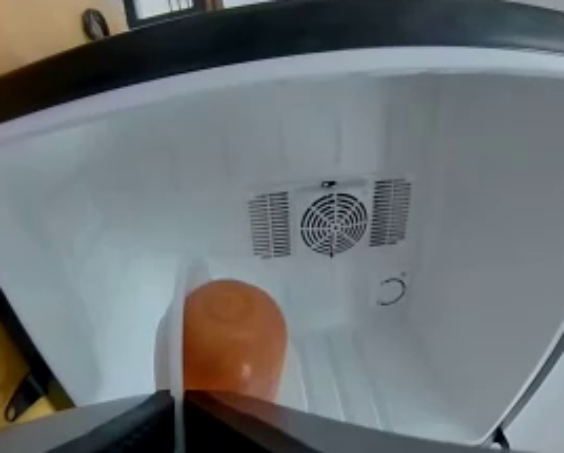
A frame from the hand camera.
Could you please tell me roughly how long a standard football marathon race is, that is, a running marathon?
About 42.2 kilometres
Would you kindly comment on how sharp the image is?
The image is somewhat soft and low in resolution, but the main shapes are clear.
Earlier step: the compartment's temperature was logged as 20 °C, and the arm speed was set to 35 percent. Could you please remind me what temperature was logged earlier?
20 °C
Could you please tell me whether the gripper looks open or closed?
It is hard to be sure, as the gripper is only partly visible at the bottom edge.
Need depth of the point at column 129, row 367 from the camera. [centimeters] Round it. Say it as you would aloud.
Twenty-nine centimetres
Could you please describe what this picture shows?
A wrist or hand-held camera looks into a white, box-like compartment with a round grille and slotted panels on its back wall, and a rounded orange object sits near the gripper.
